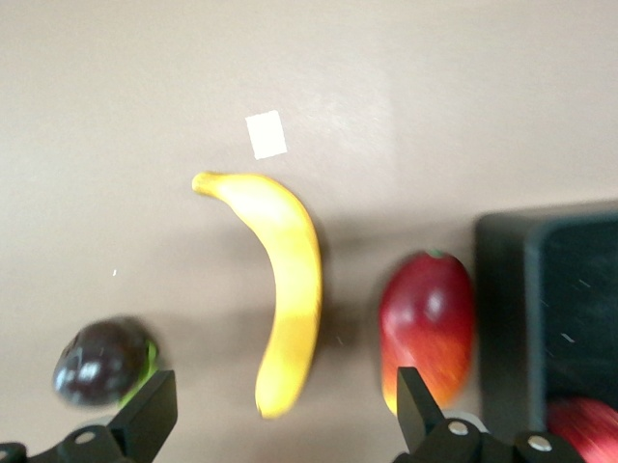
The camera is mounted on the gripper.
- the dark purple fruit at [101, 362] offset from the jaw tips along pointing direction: 3.5 inches
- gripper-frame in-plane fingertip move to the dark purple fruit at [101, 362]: left 5.3 inches; down 1.3 inches
